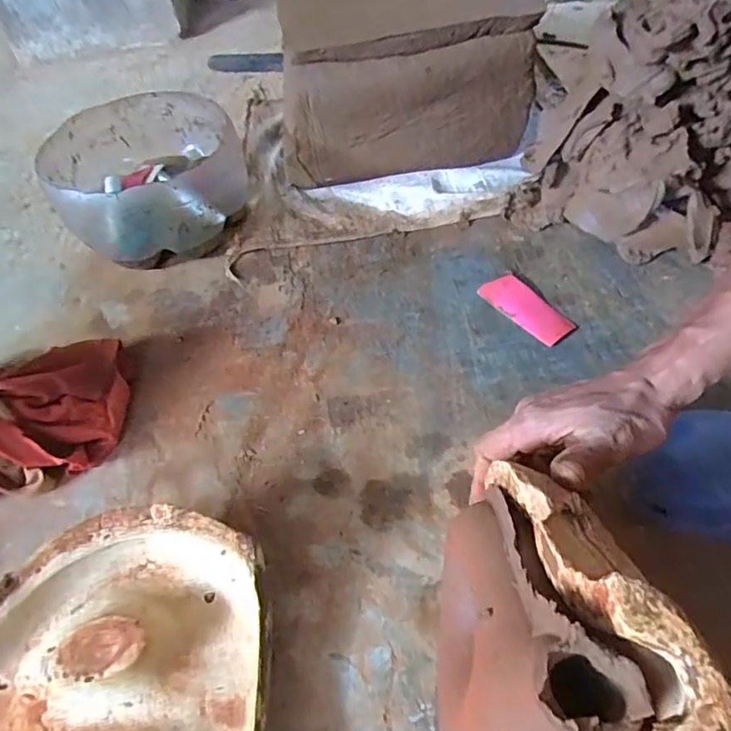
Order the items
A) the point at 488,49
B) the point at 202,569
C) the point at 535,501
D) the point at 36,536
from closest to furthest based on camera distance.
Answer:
the point at 535,501
the point at 202,569
the point at 36,536
the point at 488,49

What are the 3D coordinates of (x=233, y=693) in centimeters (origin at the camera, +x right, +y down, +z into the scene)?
(-9.3, 23.1, 37.2)

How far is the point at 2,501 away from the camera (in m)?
0.497

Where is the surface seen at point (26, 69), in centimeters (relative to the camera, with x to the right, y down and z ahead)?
(-71.3, -62.4, 111.0)

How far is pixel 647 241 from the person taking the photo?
608 mm

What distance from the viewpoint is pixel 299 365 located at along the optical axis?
0.579 m

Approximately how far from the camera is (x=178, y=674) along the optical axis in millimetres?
376

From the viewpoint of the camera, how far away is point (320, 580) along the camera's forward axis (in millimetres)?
440

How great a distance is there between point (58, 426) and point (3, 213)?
1.557ft

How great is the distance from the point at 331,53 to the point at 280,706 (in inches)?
25.92

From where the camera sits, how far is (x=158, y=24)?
1.110 m

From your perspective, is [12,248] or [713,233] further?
[12,248]

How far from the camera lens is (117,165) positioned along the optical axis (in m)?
0.761

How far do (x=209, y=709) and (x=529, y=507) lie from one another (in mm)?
272

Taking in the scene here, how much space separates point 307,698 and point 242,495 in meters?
0.176

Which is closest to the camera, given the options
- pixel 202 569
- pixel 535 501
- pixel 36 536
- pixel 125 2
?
pixel 535 501

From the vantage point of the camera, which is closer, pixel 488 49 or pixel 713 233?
pixel 713 233

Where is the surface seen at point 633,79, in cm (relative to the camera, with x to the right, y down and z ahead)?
(26.8, -28.6, 53.0)

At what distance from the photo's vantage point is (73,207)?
59.4cm

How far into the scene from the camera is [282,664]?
40.8cm

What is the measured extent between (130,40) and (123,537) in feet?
3.693

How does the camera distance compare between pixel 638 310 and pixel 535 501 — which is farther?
pixel 638 310

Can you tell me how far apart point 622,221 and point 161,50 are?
3.361 ft
